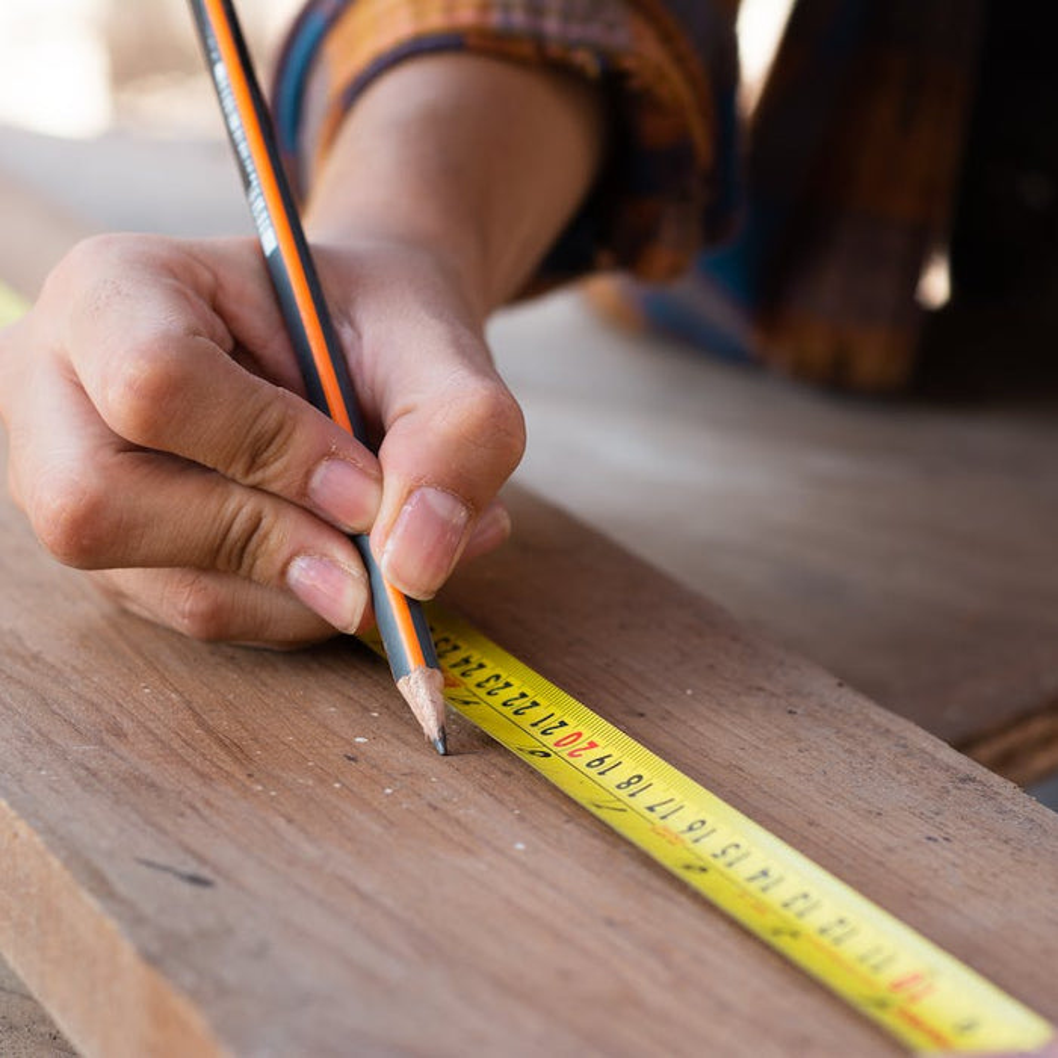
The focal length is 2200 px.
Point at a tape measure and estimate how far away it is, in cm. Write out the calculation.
Position in the image: (735, 857)
Opposite edges: (433, 627), (1007, 1051)
Size in the image = √((1007 - 433)² + (1051 - 627)²) = 714 px
Actual size ≈ 12.5 cm
Depth = focal length × actual size / size in the image = 2200 × 12.5 / 714 = 38.5 cm
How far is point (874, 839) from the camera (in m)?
0.402
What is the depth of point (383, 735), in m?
0.426
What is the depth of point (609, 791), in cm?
40.5
